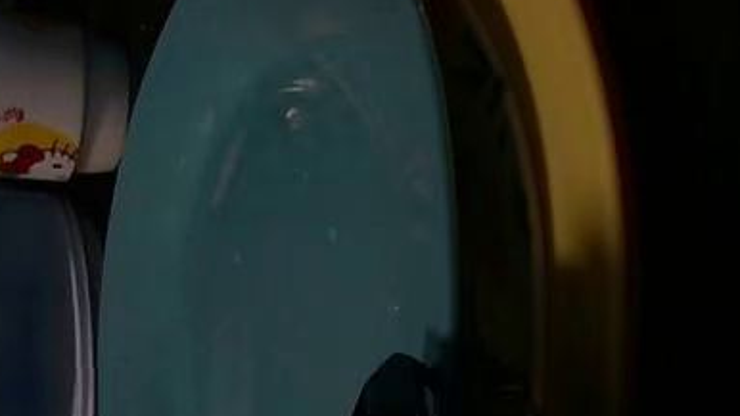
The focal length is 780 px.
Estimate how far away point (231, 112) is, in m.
0.21
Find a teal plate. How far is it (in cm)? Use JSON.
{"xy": [282, 246], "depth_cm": 19.3}
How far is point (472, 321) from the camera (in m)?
0.10
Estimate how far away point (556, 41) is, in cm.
10.9
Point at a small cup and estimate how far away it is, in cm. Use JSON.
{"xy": [14, 66], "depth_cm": 35.5}
